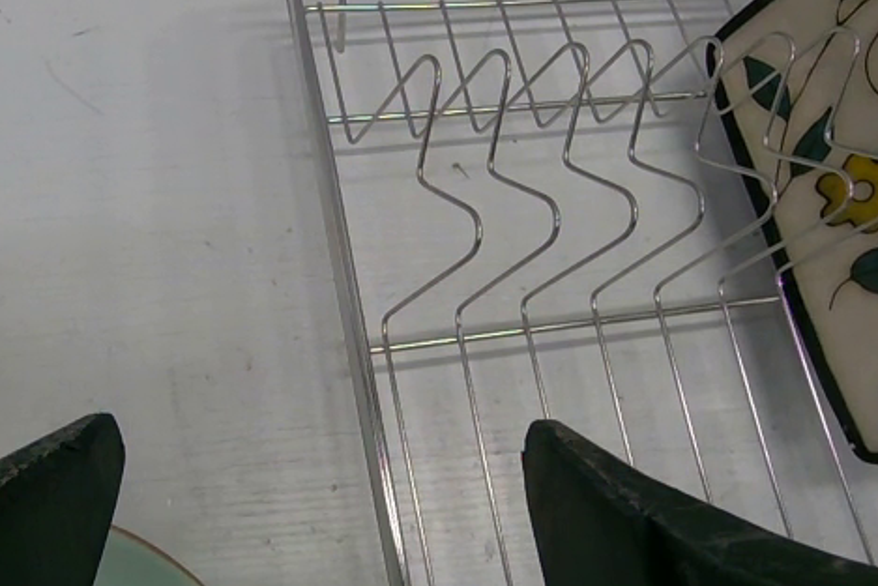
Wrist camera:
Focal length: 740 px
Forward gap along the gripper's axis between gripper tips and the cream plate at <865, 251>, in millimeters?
About 141 millimeters.
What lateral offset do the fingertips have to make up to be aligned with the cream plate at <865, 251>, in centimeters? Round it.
22 centimeters right.
